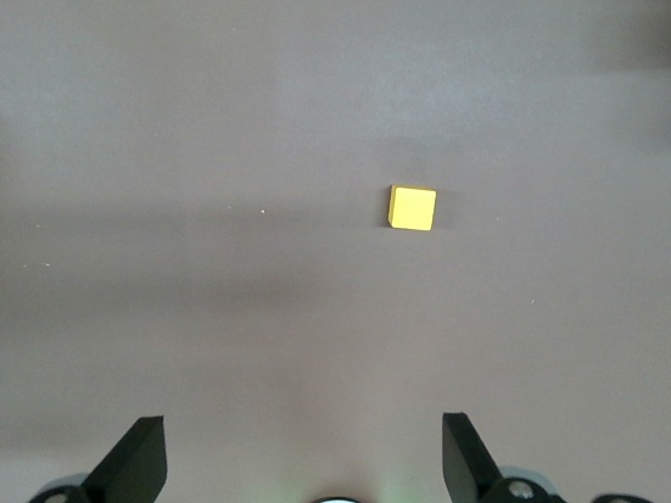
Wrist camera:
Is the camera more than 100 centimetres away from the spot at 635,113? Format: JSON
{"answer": false}
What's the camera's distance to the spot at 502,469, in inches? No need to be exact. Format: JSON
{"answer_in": 28}
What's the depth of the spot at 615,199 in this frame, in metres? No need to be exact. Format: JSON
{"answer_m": 0.62}
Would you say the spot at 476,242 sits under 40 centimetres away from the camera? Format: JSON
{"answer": false}
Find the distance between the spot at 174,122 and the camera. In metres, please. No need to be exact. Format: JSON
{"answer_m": 0.61}
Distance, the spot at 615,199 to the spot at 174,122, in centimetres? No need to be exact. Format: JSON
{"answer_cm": 59}
